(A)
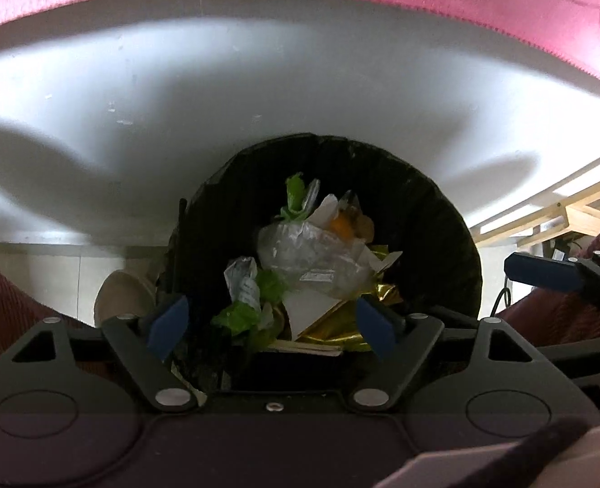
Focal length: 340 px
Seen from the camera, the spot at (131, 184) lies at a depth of 34.8 centimeters.
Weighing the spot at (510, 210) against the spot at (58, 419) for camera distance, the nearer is the spot at (58, 419).
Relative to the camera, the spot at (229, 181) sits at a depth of 27.5 centimeters.
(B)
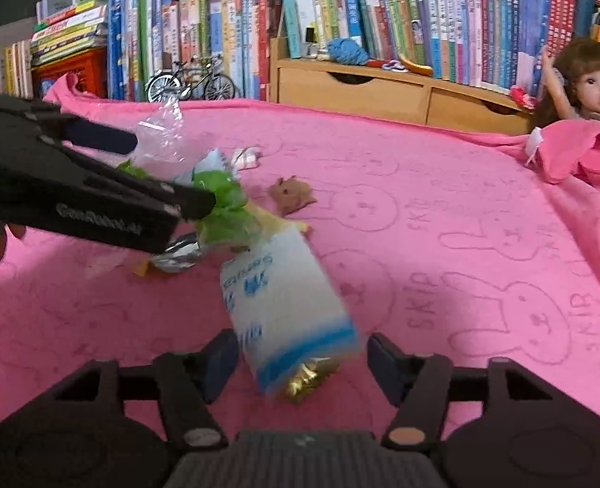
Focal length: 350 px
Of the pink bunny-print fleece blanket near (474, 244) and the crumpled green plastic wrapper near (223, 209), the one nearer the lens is the crumpled green plastic wrapper.
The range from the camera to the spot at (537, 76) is 43.1 centimeters.
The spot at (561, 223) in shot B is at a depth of 29.2 centimeters.
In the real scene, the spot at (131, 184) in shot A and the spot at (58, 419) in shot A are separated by 35.1 centimeters, point to point.
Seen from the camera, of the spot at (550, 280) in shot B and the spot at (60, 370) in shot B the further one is the spot at (550, 280) in shot B.
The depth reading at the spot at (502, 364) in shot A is 6.7 centimeters.
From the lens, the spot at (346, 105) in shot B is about 52.2 centimeters away.
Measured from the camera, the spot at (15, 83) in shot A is 16.2 centimeters away.
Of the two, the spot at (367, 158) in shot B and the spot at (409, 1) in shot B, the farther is the spot at (409, 1) in shot B.
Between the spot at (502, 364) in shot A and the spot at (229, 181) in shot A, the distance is 24.7 centimeters.
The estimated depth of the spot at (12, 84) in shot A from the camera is 16.2 centimeters.
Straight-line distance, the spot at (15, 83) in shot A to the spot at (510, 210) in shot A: 73.1 centimeters.
